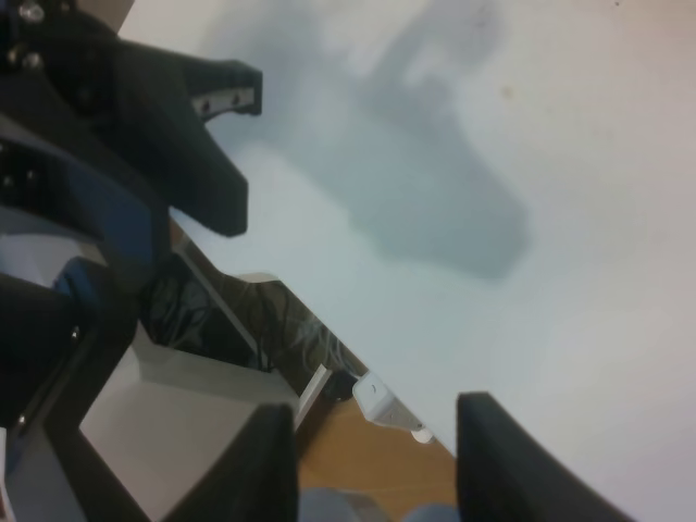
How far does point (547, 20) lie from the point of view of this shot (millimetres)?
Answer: 322 millimetres
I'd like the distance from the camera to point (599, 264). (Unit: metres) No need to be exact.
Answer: 0.27 metres
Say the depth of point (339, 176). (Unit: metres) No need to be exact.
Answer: 0.41 metres
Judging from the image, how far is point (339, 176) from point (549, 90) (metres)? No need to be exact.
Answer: 0.14 metres
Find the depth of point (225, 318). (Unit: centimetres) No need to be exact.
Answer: 165 centimetres
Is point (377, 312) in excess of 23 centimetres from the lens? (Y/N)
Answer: Y
